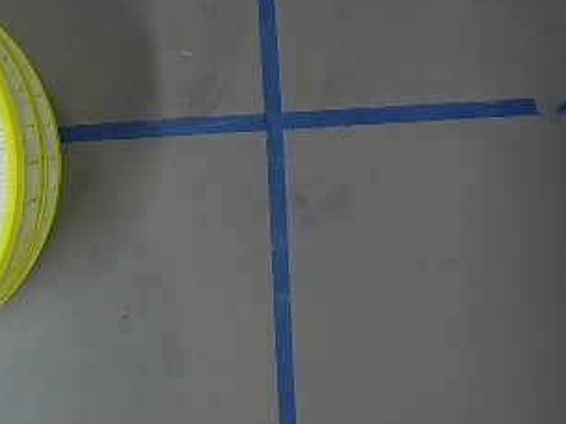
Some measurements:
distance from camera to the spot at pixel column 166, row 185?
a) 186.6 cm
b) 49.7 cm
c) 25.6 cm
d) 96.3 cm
b)
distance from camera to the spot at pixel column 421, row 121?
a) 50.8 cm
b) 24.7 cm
a)
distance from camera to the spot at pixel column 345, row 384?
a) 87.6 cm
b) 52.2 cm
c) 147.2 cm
b)
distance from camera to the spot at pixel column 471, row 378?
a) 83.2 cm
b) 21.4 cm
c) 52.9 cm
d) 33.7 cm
c)
